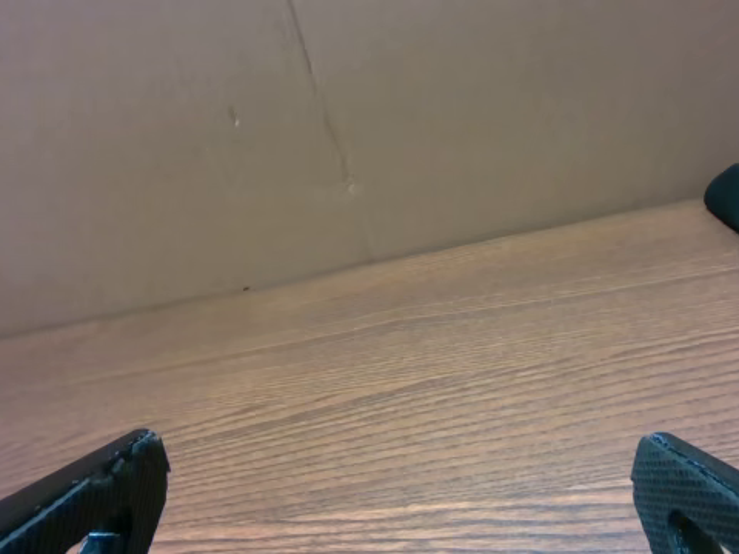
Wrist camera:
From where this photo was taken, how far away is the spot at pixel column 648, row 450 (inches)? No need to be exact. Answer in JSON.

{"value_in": 3}

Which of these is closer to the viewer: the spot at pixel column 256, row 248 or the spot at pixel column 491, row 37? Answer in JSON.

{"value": "spot at pixel column 491, row 37"}

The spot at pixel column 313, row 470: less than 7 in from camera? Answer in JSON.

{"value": false}

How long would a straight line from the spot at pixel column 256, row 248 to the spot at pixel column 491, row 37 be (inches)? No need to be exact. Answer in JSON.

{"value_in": 15}

